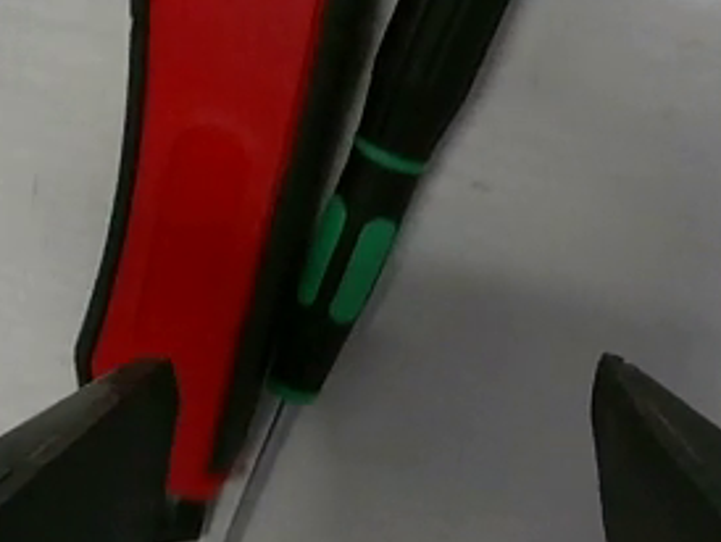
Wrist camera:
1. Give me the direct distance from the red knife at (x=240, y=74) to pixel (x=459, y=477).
8.6 centimetres
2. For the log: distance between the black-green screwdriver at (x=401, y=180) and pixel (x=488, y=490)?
6.5 centimetres
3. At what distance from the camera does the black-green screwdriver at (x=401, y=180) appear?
16.8 centimetres
